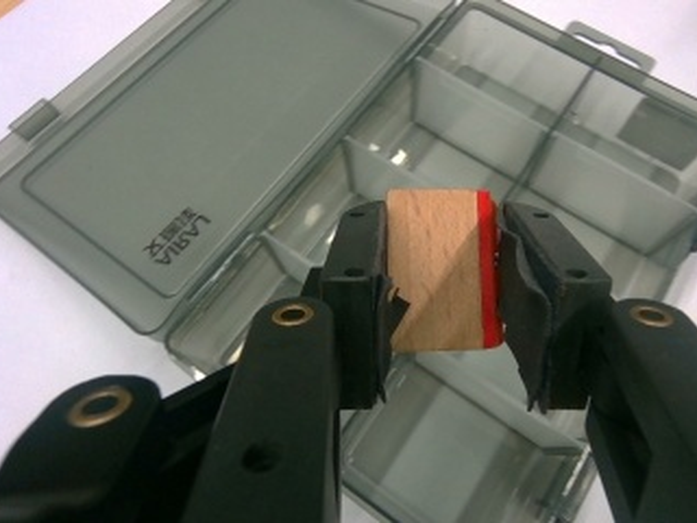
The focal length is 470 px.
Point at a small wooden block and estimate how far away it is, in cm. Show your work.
Position in the image: (436, 266)
Edges: (440, 190), (447, 349)
Size in the image = sqrt((447 - 440)^2 + (349 - 190)^2) = 159 px
Actual size: about 3.1 cm
Distance = focal length * actual size / size in the image = 470 * 3.1 / 159 = 9.2 cm
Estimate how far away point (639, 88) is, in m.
0.20
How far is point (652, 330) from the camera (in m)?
0.07
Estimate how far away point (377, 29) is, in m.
0.25
